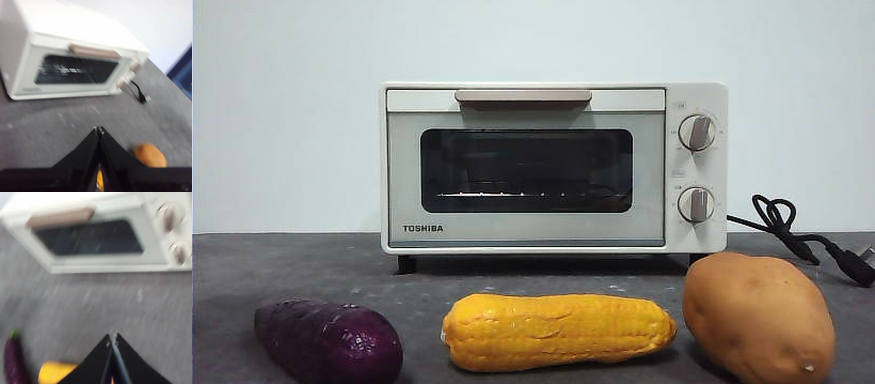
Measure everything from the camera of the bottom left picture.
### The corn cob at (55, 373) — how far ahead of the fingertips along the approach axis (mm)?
approx. 231 millimetres

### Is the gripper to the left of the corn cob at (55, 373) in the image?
no

